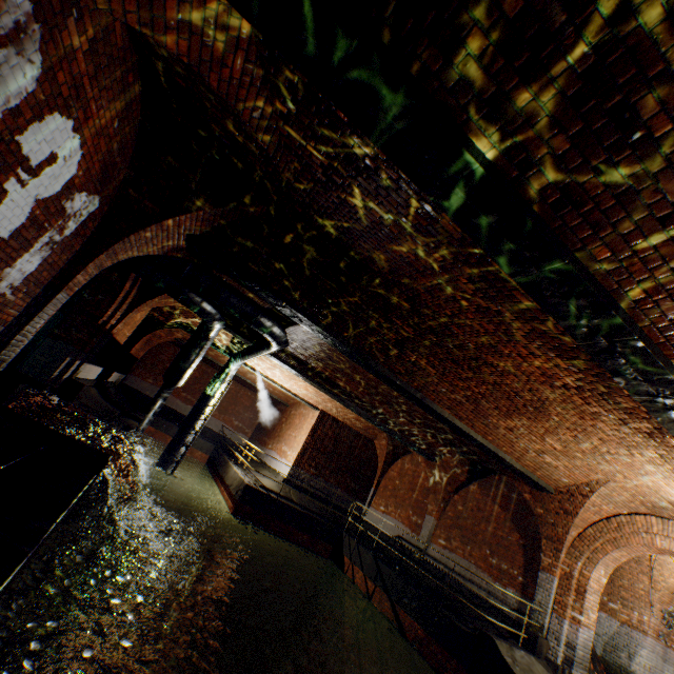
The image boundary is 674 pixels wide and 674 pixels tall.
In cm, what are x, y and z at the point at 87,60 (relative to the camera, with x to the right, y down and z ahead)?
(-249, -277, 337)

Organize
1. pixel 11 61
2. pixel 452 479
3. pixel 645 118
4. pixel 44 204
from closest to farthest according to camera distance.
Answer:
pixel 645 118 → pixel 11 61 → pixel 44 204 → pixel 452 479

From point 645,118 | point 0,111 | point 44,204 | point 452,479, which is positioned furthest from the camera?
point 452,479

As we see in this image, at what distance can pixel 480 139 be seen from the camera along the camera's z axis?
267 centimetres

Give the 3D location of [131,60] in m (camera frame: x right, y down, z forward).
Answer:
(-2.39, -3.21, 3.91)

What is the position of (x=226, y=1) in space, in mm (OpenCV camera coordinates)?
(-825, -2515, 2527)

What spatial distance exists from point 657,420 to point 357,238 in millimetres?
4755

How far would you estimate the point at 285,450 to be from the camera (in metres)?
18.4

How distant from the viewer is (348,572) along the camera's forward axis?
13398mm

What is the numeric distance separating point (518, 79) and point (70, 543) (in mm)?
17682

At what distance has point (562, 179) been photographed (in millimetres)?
2695

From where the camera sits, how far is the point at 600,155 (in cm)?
249

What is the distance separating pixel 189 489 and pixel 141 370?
336 inches

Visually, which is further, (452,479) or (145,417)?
(145,417)

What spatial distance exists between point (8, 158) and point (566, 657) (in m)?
14.7

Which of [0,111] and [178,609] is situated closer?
[0,111]

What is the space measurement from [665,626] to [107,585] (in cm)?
1963

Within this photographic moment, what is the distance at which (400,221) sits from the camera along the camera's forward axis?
160 inches

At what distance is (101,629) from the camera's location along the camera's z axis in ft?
32.9

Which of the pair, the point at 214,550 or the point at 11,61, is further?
the point at 214,550

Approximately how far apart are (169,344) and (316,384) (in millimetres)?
16025

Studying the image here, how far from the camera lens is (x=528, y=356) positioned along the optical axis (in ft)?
17.5

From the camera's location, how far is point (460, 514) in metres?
13.5
